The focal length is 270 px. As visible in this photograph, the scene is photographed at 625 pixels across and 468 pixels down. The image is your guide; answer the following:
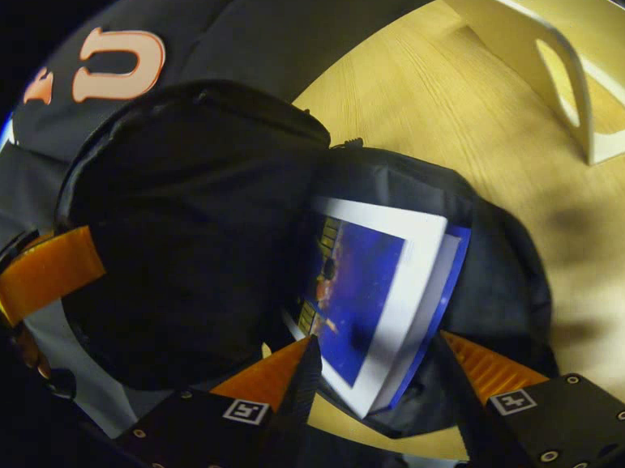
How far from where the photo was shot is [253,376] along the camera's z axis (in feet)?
0.330

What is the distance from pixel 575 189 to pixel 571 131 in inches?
2.15

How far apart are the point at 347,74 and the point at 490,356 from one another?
0.527m

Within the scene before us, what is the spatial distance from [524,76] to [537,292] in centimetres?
21.4

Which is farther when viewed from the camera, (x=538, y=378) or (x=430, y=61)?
(x=430, y=61)

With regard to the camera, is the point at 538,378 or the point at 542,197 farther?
the point at 542,197

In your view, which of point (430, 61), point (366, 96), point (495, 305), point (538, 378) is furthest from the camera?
point (366, 96)

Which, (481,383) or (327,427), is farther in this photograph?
(327,427)

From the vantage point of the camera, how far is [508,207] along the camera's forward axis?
14.7cm

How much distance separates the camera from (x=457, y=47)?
204 millimetres

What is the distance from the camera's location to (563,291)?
0.101 m

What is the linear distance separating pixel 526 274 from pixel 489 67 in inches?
9.32

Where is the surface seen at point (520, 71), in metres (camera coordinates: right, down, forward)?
(0.176, -0.174, 0.133)

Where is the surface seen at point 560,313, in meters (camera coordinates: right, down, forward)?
(0.150, 0.058, 0.099)

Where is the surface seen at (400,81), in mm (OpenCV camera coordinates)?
(104, -233, 278)

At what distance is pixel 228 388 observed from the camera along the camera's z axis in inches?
3.52

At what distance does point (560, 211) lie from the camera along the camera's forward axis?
111mm

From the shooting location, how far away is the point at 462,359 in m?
0.092

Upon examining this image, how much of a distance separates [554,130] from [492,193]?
8.2cm

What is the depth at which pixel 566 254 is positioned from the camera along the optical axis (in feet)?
0.342

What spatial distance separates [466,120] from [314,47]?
1.482 ft

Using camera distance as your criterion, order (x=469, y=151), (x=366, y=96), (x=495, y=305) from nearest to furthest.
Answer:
(x=495, y=305), (x=469, y=151), (x=366, y=96)

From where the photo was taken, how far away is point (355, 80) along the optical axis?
1.235 ft
